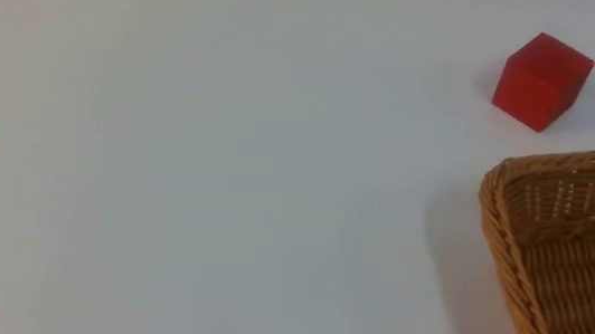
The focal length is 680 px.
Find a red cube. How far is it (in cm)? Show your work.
Location: (544, 76)
Edge pixels: (506, 61), (574, 101)
Size in the image = sqrt((574 - 506)^2 + (101 - 61)^2) = 79 px
Actual size: about 6.8 cm
Distance = focal length * actual size / size in the image = 680 * 6.8 / 79 = 58.5 cm
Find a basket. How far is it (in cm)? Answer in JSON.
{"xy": [539, 197], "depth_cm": 47.6}
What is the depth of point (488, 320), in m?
0.473
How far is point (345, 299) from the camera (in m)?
0.483
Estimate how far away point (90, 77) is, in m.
0.609
